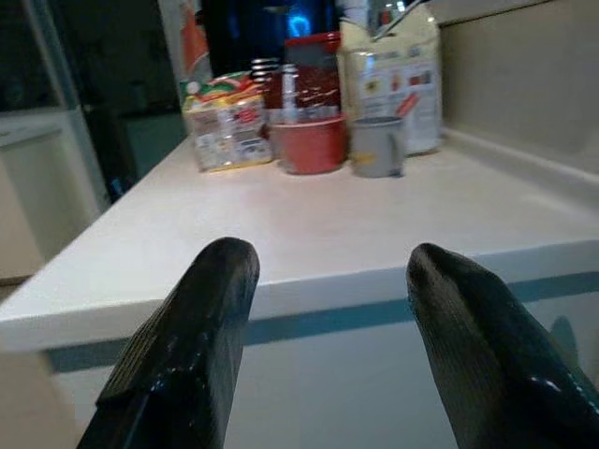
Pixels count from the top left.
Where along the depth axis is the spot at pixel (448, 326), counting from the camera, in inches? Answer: around 3.1 inches
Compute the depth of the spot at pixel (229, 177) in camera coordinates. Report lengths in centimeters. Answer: around 65.7 centimeters
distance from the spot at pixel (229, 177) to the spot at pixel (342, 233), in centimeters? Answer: around 31.4 centimeters
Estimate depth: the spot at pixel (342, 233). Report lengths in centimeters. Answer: around 40.6 centimeters
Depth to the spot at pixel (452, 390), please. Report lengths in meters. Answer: around 0.077 meters
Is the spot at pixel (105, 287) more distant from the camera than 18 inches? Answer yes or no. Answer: no
